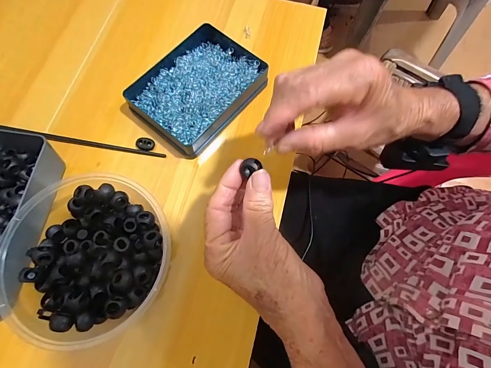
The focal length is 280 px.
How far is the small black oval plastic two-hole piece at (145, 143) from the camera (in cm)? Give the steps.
Edge pixels: (135, 144), (155, 144)
Physical size ≈ 2.4 cm
Size in pixels = 155 - 135 = 20 px
Depth = focal length · physical size / size in pixels = 280 · 2.4 / 20 = 33.6 cm
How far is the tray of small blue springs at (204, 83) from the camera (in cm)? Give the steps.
Edge pixels: (242, 46), (157, 133)
Physical size ≈ 15.0 cm
Size in pixels = √((242 - 157)² + (133 - 46)²) = 122 px
Depth = focal length · physical size / size in pixels = 280 · 15.0 / 122 = 34.4 cm
